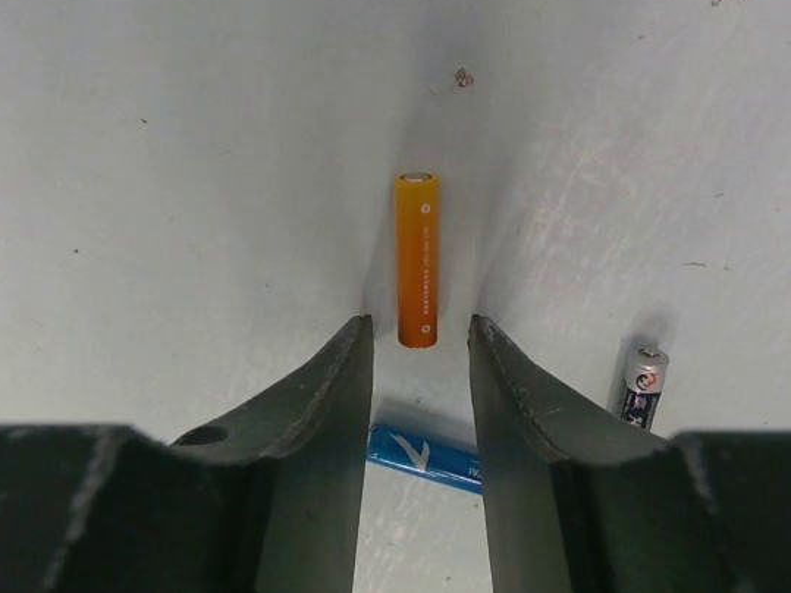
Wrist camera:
approach-axis distance from the fingertips to the orange battery at x=416, y=190: 0.014 m.
the blue battery at x=396, y=449 sideways correction: Left: 0.006 m.
